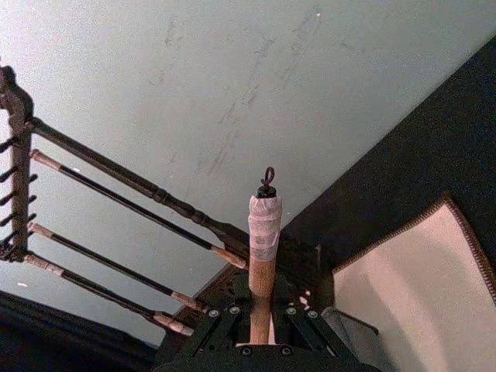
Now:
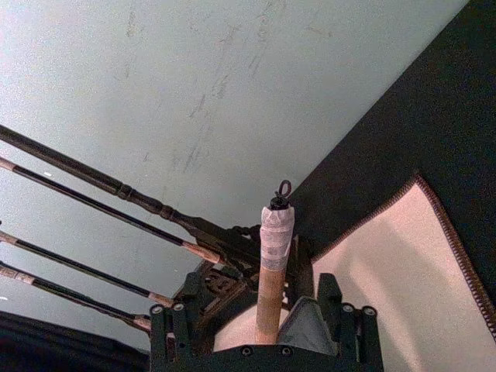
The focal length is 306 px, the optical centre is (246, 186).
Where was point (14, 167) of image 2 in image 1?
[60, 167]
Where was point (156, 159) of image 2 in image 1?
[182, 161]
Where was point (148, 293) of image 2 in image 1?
[171, 291]
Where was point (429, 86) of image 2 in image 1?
[461, 107]
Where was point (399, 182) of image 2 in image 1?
[427, 202]
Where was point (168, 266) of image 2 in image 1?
[185, 264]
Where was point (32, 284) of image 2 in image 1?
[61, 275]
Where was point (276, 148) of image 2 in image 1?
[300, 157]
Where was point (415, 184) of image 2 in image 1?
[444, 205]
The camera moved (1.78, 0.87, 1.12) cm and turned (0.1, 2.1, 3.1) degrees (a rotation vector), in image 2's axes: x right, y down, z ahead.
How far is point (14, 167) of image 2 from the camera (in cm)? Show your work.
Same point in image 1: (60, 167)
Lens distortion: small
Corrected for the turn = (60, 167) rotated by (-0.1, -2.1, -3.1) degrees = (44, 178)
Shift in x = 44 - 14 = 30 px
Pixels from centre = 44 - 246 = -202 px
Depth = (focal length * move right - pixels from centre * move ahead) / shift = (306 * 1.78 - (-202) * 1.12) / 30 = (544.68 - (-226.24)) / 30 = 770.92 / 30 = 25.7 cm
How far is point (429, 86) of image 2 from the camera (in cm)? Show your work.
Same point in image 1: (461, 107)
Lens distortion: small
Corrected for the turn = (461, 107) rotated by (-0.1, -2.1, -3.1) degrees = (440, 99)
Shift in y = 99 - 86 = 13 px
Pixels from centre = 99 - 186 = -87 px
Depth = (focal length * move down - pixels from centre * move ahead) / shift = (306 * 0.87 - (-87) * 1.12) / 13 = (266.22 - (-97.44)) / 13 = 363.66 / 13 = 28.0 cm
